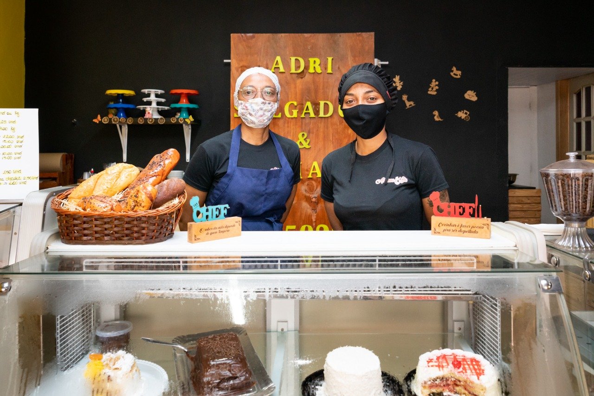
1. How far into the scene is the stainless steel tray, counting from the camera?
1.83 m
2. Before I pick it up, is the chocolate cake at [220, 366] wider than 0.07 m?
Yes
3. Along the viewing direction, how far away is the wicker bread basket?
1.78 m
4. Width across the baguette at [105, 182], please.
0.08 m
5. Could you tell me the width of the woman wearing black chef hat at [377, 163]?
0.44 m
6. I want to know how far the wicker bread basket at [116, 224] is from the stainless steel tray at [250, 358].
0.51 m
